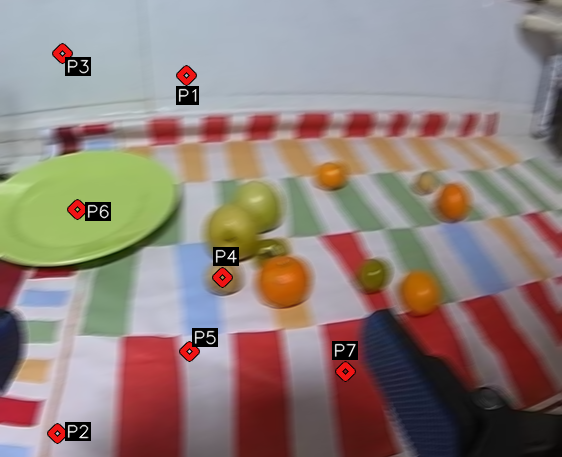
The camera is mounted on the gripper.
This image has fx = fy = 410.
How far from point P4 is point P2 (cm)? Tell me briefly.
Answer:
Just about 16.8 centimetres.
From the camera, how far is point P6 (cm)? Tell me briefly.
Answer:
I'd say 39.3 centimetres.
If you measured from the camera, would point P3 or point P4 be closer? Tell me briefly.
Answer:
Point P4 is closer.
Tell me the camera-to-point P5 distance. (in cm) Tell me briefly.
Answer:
27.5 centimetres or so.
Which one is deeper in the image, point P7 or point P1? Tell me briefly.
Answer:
Point P1 is further.
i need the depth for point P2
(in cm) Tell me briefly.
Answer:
About 20.5 centimetres.
